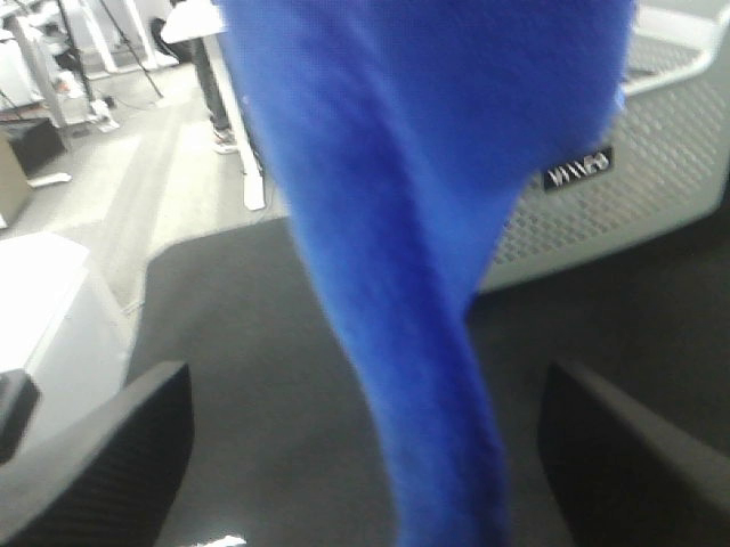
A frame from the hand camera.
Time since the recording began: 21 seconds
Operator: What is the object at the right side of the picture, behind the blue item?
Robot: It is a pale plastic basket.
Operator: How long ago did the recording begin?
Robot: 21 seconds
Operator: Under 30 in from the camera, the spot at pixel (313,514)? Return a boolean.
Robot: true
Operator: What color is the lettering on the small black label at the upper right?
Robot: White
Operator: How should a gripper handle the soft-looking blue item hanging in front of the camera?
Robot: Grip it gently but firmly and lift it slowly so it doesn't snag or slip.
